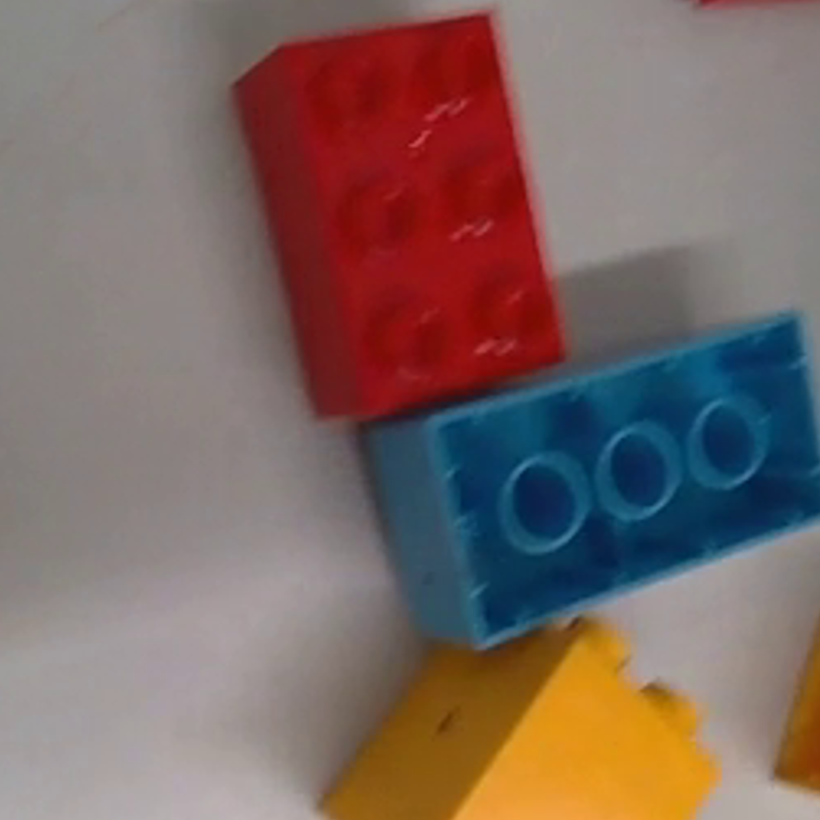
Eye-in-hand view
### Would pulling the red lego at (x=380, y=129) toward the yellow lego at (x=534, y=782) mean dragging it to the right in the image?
yes

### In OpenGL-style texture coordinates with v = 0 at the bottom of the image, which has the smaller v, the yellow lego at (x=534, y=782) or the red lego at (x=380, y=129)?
the yellow lego

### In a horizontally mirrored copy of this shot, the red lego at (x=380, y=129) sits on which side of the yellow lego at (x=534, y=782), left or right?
right

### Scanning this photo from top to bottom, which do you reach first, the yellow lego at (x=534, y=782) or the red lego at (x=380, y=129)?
the red lego

